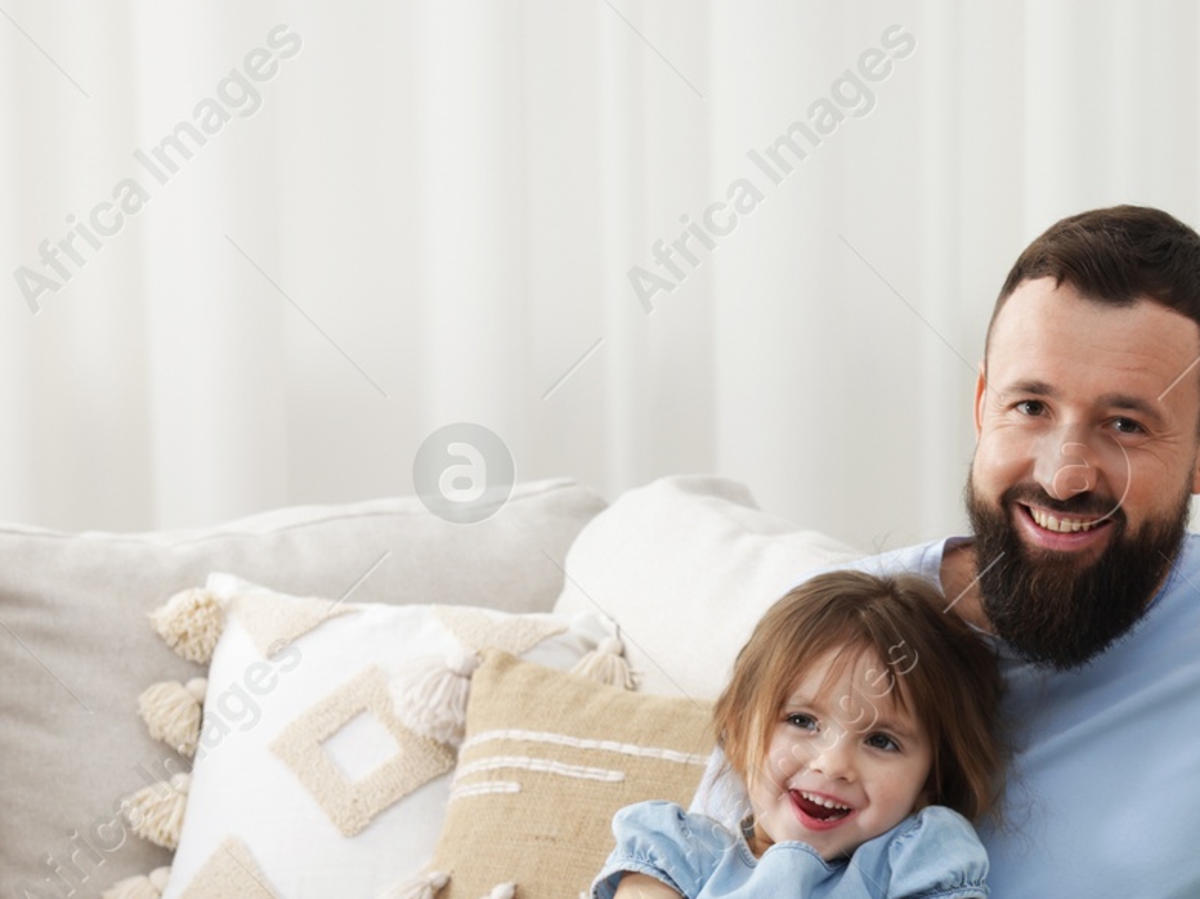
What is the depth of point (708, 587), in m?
4.872
